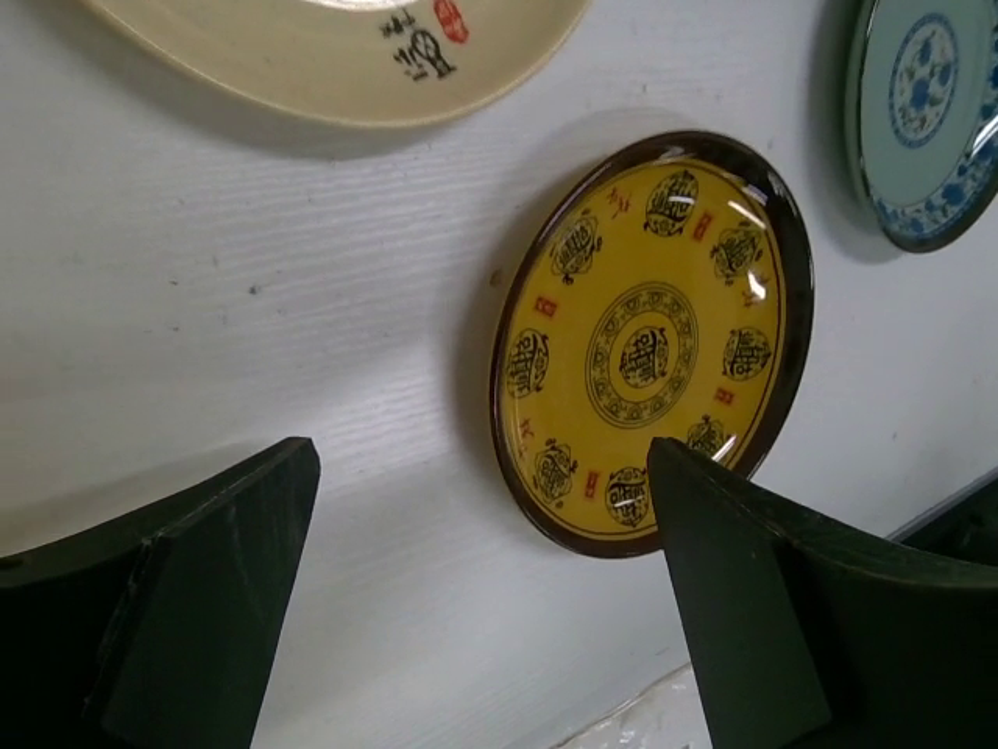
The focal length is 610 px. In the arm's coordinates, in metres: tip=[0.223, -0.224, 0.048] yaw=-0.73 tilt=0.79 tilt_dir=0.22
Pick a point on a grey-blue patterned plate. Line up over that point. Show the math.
Grey-blue patterned plate: pixel (923, 77)
Spot straight below the gripper: (413, 405)
Error right in the image ≈ 0.243 m
Error up in the image ≈ 0.113 m
Image right, in the arm's axes = (cos(yaw), sin(yaw)) = (cos(-0.73), sin(-0.73)) = (0.745, -0.667)
Image up, in the arm's axes = (-sin(yaw), cos(yaw)) = (0.667, 0.745)
Move = error right × image right + error up × image up = 0.243 × (0.745, -0.667) + 0.113 × (0.667, 0.745) = (0.256, -0.078) m
Goal = tip + move = (0.223, -0.224) + (0.256, -0.078) = (0.479, -0.302) m
Distance to move = √(0.256² + (-0.078)²) = 0.268 m
Lined up to begin with (within 0.02 m)? 0.268 ≥ 0.02, so no
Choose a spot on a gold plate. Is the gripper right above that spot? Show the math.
Gold plate: pixel (660, 311)
Spot straight below the gripper: (413, 405)
Error right in the image ≈ 0.094 m
Error up in the image ≈ 0.021 m
Image right, in the arm's axes = (cos(yaw), sin(yaw)) = (cos(-0.73), sin(-0.73)) = (0.745, -0.667)
Image up, in the arm's axes = (-sin(yaw), cos(yaw)) = (0.667, 0.745)
Move = error right × image right + error up × image up = 0.094 × (0.745, -0.667) + 0.021 × (0.667, 0.745) = (0.084, -0.047) m
Goal = tip + move = (0.223, -0.224) + (0.084, -0.047) = (0.307, -0.271) m
Distance to move = √(0.084² + (-0.047)²) = 0.096 m
Lined up (within 0.02 m)? 0.096 ≥ 0.02, so no
